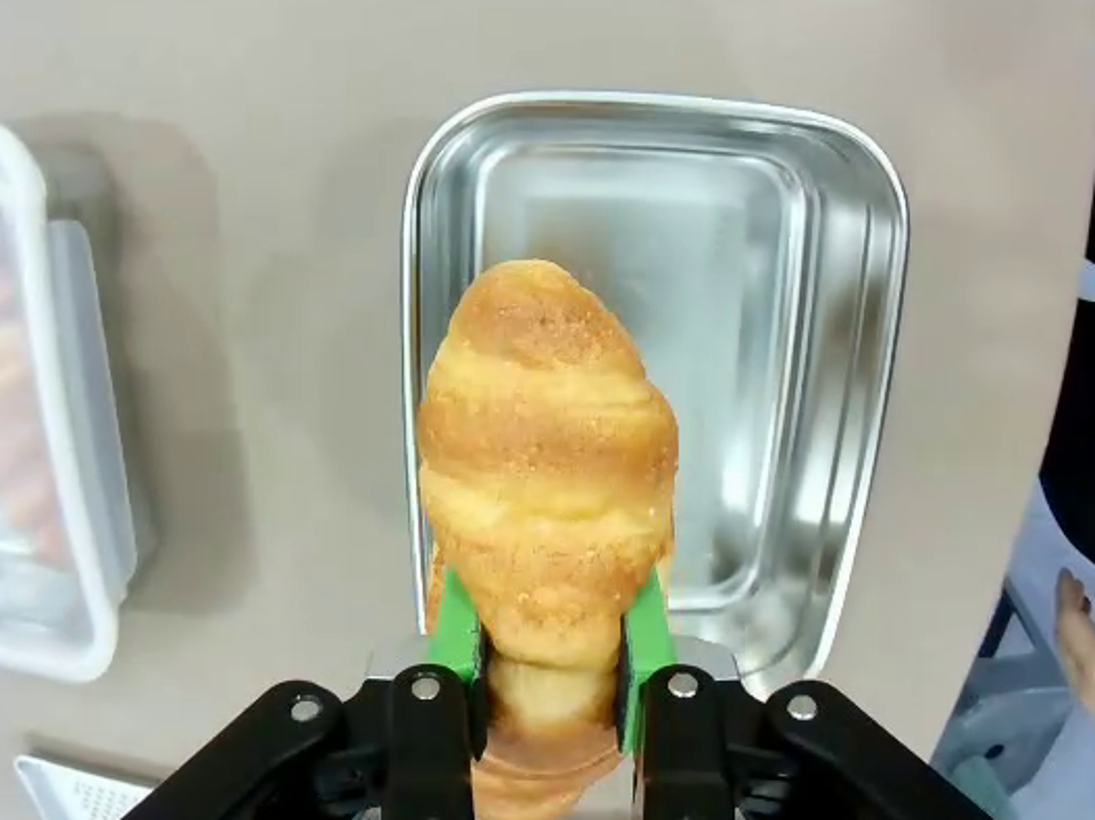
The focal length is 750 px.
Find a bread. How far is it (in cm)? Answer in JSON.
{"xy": [548, 438], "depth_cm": 11.3}
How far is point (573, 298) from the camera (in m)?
0.118
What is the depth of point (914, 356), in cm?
24.4
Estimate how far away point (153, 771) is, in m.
0.315
